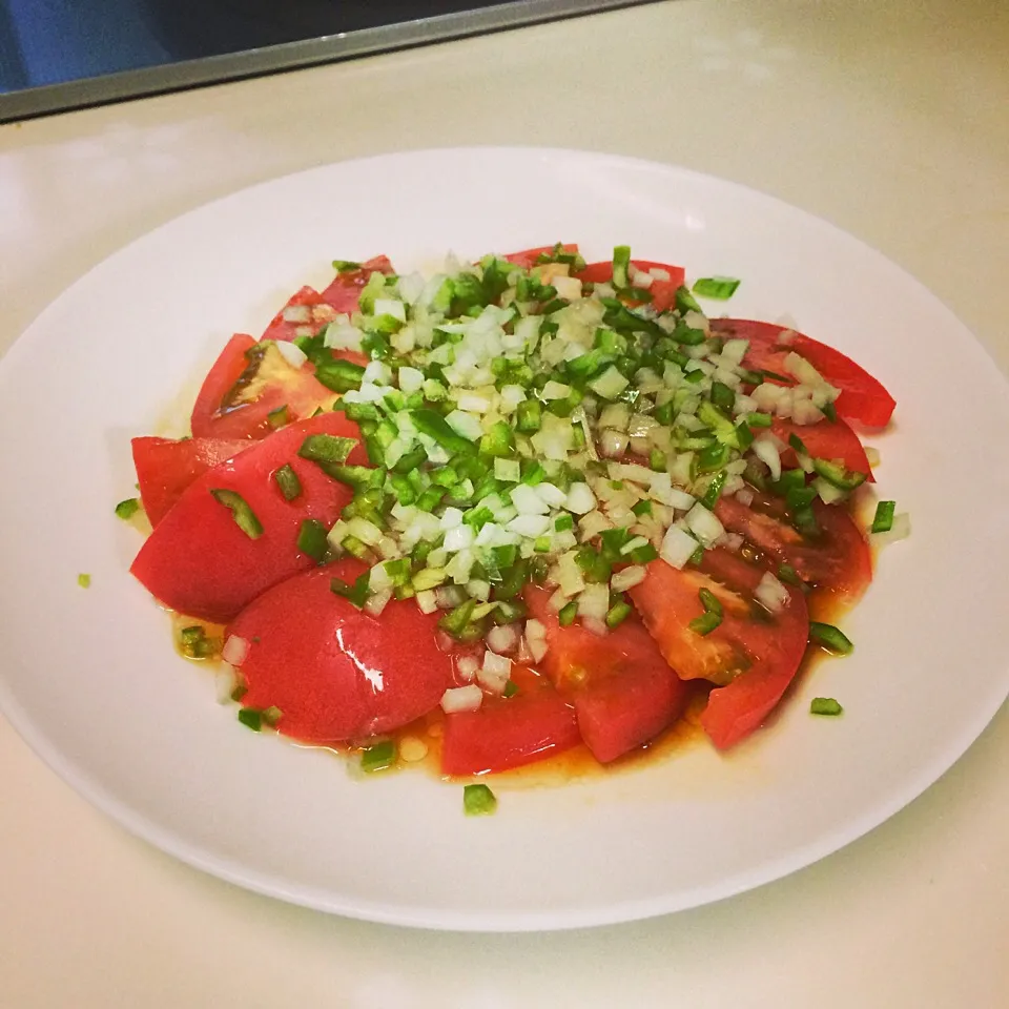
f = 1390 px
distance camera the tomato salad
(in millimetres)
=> 354 mm
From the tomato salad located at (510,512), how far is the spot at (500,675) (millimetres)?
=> 42 mm
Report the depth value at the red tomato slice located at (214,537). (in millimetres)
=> 346 mm
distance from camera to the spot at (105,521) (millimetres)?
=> 360 mm
